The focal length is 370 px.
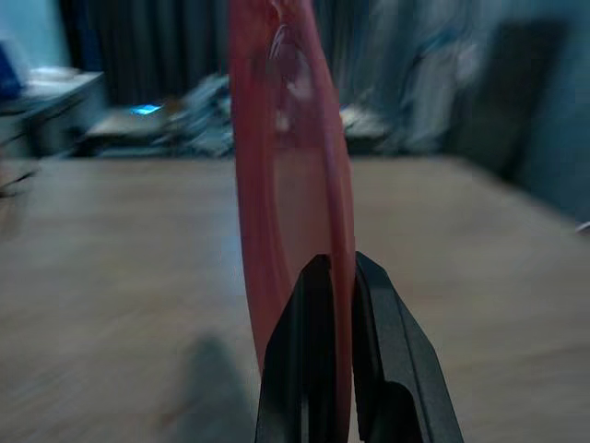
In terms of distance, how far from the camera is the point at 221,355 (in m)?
0.281

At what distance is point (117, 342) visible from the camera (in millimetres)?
287

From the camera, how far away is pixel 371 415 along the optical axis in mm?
69

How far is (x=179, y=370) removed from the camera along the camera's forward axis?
266 millimetres

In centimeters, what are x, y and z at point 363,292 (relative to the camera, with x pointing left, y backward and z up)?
(-1.5, -8.0, -1.6)

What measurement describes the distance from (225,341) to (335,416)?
24.2cm

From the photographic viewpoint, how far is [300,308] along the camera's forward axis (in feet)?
0.252

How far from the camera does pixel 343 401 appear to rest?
71mm

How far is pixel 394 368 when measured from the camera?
0.066m

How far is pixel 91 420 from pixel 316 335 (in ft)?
0.747

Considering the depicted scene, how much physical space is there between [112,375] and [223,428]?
90 mm

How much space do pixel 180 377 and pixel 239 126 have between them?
18.0 cm

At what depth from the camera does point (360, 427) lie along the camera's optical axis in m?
0.070

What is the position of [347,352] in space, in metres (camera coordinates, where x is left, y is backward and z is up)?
(-0.011, -0.076, -0.028)

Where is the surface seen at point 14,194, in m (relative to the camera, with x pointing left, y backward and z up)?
(0.389, -0.519, 0.030)

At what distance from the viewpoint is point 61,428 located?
224 millimetres
